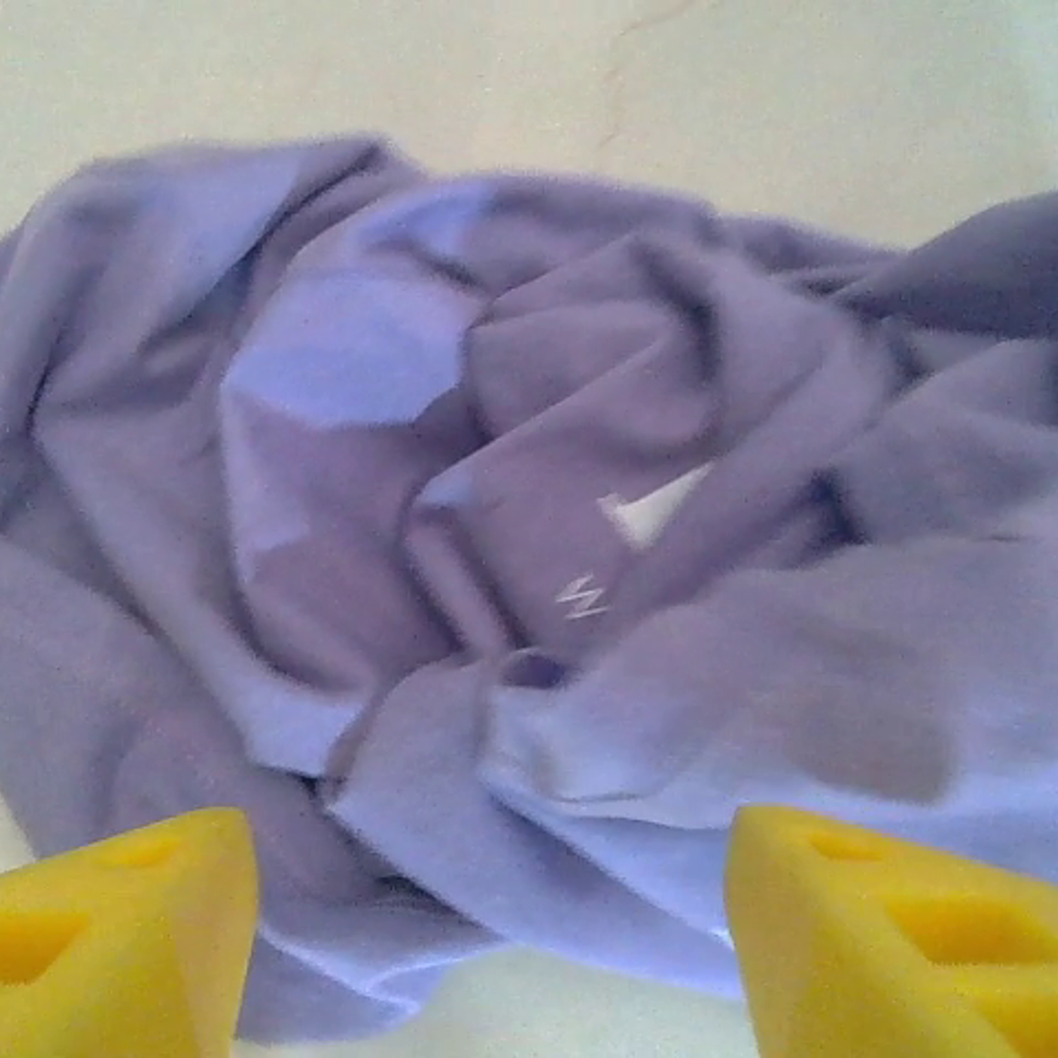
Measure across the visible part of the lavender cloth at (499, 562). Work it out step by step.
Physical size ≈ 19.0 cm
Edges: (499, 177), (499, 944)
Size in the image = 944 − 177 = 767 px
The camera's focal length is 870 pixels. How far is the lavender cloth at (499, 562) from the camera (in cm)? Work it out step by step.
Depth = focal length × physical size / size in the image = 870 × 19.0 / 767 = 21.6 cm
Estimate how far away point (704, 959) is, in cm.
19.5
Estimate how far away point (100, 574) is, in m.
0.229
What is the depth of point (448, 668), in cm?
20.6
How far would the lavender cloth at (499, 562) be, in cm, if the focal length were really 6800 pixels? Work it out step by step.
Depth = focal length × physical size / size in the image = 6800 × 19.0 / 767 = 168.4 cm
